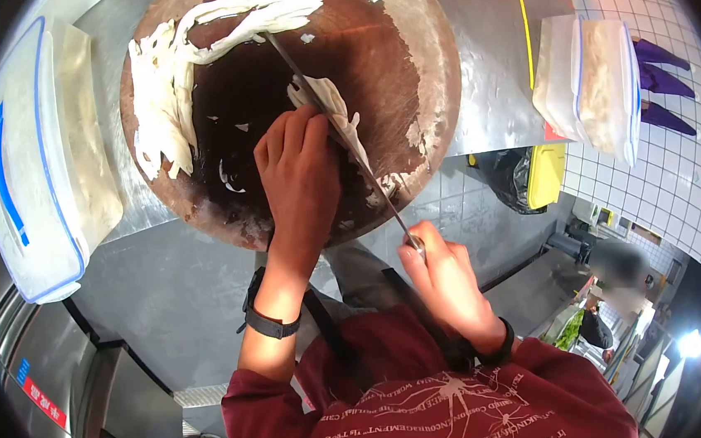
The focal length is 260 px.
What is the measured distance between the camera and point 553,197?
1065 mm

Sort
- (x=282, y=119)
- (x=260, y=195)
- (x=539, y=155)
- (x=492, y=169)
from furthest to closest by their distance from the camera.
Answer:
(x=492, y=169)
(x=539, y=155)
(x=260, y=195)
(x=282, y=119)

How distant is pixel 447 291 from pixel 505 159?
110.0 cm

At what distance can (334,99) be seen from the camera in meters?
0.259

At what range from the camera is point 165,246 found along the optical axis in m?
1.098

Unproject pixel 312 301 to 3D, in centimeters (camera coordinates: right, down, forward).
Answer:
(-8.0, 17.4, 51.8)

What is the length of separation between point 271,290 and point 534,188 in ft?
4.016

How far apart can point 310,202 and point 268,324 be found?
0.145 m

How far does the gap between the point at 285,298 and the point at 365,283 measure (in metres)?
0.340

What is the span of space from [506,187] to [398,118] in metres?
1.047

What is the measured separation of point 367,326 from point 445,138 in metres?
0.341

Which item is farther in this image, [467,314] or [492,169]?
[492,169]

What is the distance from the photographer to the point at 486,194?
159.2 cm

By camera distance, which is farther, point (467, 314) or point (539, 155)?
point (539, 155)

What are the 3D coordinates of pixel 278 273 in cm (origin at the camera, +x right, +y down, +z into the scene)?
(-7.6, 5.8, 26.1)

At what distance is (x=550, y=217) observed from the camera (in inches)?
79.99

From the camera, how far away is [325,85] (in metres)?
0.252

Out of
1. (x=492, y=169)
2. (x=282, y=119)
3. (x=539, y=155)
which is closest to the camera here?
(x=282, y=119)

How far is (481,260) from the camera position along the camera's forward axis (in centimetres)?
177.3

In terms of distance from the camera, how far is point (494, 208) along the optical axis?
5.487 feet

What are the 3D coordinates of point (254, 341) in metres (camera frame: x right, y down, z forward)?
(-0.116, 0.147, 0.266)

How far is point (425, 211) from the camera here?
1453mm
